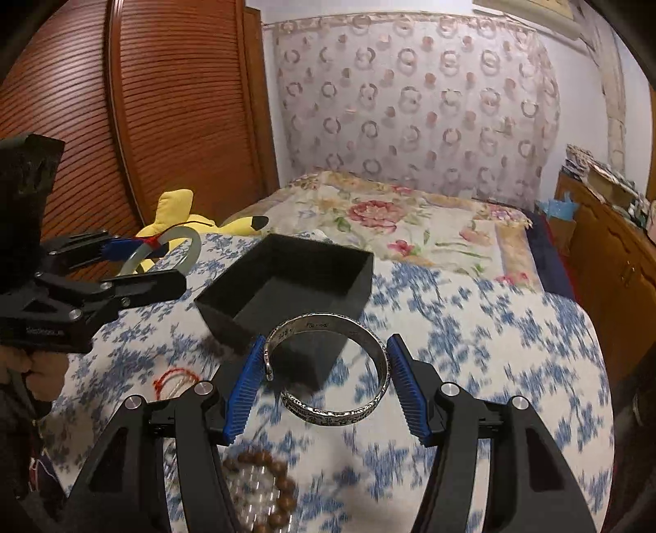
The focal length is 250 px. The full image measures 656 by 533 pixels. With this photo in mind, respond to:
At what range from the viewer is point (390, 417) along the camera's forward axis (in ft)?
0.555

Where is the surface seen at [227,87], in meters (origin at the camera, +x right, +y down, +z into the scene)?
(-0.467, -0.887, 0.873)

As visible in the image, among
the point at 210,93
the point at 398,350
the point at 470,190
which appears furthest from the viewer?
the point at 470,190

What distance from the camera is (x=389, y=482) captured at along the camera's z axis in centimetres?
12.7

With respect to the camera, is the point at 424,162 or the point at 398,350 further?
the point at 424,162

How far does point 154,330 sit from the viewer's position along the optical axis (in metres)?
0.255

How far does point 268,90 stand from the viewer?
5.607 ft

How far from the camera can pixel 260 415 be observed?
0.177 meters

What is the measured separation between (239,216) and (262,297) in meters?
0.855

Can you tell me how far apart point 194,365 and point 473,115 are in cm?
206.5

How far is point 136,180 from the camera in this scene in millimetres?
641

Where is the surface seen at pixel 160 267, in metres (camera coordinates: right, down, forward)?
(-0.286, -0.016, 0.366)

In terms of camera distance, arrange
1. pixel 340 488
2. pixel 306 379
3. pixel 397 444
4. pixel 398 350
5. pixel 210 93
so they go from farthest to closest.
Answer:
pixel 210 93, pixel 306 379, pixel 397 444, pixel 340 488, pixel 398 350

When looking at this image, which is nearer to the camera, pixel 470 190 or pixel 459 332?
pixel 459 332

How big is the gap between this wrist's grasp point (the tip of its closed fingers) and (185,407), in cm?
8.0

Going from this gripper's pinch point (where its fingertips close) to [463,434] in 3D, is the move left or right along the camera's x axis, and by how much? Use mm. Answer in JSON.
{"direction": "right", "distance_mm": 37}

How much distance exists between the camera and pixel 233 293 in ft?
0.834

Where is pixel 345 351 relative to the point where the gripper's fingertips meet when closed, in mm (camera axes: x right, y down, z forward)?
(16, 32, 94)

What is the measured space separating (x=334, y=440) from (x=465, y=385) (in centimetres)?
11.8

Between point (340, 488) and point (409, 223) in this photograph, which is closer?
point (340, 488)

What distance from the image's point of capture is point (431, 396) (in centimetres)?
7.2

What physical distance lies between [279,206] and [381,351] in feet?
3.470

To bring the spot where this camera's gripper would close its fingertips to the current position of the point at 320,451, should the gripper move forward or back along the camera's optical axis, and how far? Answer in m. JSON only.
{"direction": "forward", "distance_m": 0.023}

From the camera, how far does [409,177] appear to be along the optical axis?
6.085 ft

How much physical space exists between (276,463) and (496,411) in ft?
0.465

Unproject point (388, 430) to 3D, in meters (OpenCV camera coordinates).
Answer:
(0.046, 0.115, 0.161)

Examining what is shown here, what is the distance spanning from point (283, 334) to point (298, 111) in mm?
2252
